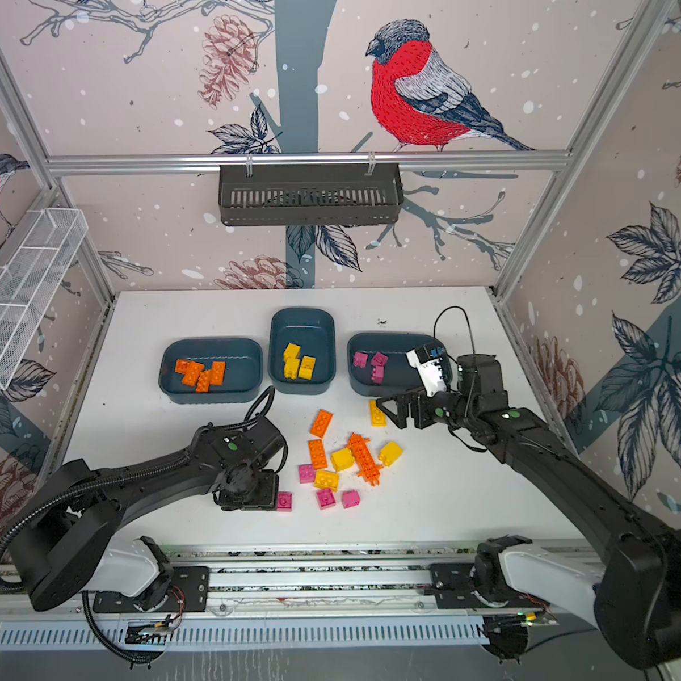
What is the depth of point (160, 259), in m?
1.199
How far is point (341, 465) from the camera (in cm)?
87.9
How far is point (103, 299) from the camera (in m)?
1.274
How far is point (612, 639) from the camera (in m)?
0.434
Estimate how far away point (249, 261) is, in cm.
122.1
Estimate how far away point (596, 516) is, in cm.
46.0
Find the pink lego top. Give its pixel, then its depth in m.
(379, 360), 1.065 m
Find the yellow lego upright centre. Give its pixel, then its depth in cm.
(308, 364), 105.4 cm
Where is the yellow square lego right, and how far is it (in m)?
(389, 453), 0.897 m
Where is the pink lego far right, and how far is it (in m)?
(351, 498), 0.840 m
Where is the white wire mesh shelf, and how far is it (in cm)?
(13, 293), 81.2 cm
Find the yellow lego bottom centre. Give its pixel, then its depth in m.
(324, 480), 0.872 m
